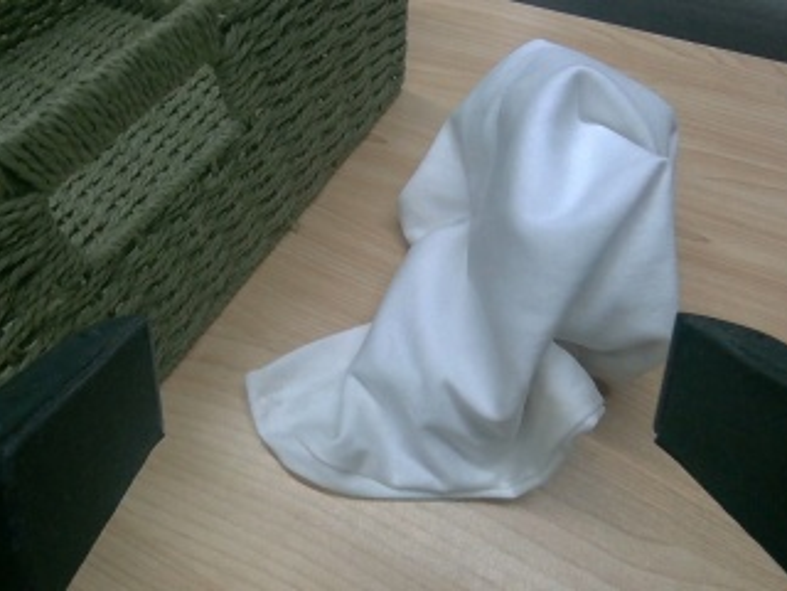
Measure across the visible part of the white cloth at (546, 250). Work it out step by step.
Physical span: about 19.4 cm
Opposite edges: (356, 494), (663, 102)
Apparent span = sqrt((663 - 356)^2 + (494 - 102)^2) = 498 px
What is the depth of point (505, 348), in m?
0.174
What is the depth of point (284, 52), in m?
0.216
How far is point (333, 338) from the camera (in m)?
0.227
